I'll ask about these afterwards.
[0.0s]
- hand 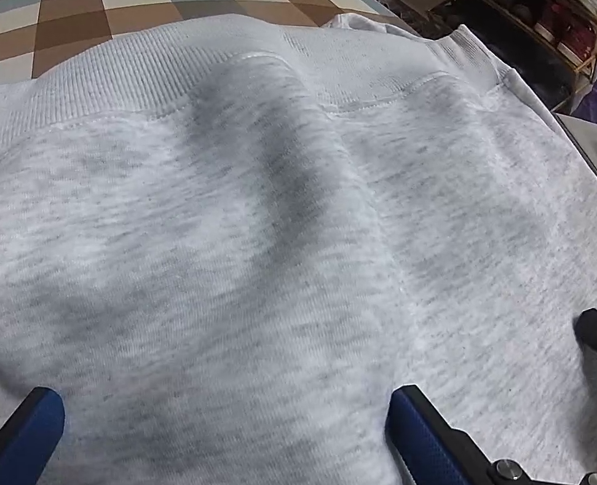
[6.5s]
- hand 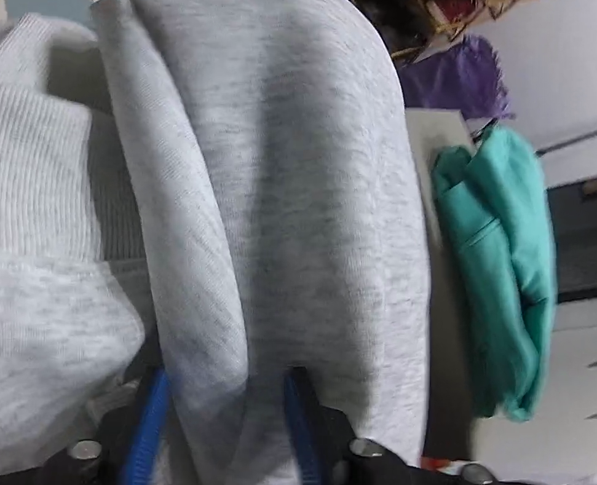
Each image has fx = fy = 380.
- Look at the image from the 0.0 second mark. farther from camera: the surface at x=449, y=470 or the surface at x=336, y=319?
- The surface at x=336, y=319
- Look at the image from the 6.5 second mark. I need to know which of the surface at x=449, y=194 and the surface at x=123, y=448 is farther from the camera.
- The surface at x=449, y=194
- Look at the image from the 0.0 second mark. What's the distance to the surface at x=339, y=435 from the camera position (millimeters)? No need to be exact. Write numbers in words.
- Eighty-eight millimetres
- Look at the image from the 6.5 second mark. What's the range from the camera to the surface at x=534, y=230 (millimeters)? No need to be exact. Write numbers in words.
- Three hundred twenty-four millimetres
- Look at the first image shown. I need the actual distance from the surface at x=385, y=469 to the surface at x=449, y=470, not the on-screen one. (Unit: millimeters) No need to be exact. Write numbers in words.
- Twenty-four millimetres
